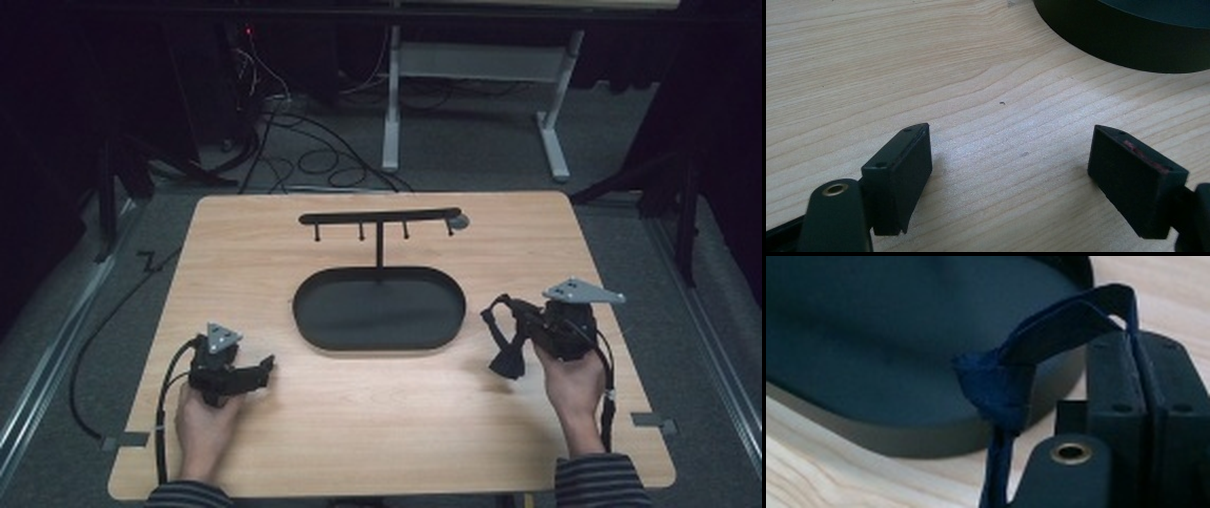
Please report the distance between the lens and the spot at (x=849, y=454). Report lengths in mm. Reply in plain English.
241 millimeters.
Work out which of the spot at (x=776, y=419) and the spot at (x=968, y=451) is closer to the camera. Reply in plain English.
I'd say the spot at (x=968, y=451).
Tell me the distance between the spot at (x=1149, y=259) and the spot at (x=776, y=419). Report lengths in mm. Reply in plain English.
Best guess: 214 millimeters.
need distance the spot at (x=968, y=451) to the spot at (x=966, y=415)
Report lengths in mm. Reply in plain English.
They're about 21 millimeters apart.
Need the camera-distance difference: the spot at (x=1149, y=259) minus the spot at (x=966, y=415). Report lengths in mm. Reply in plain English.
The spot at (x=1149, y=259) sits 40 millimeters further back.
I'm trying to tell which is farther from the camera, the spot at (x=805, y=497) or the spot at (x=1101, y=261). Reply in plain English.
The spot at (x=1101, y=261) sits farther back.
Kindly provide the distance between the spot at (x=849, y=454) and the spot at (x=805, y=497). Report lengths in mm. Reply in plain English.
They're about 24 millimeters apart.
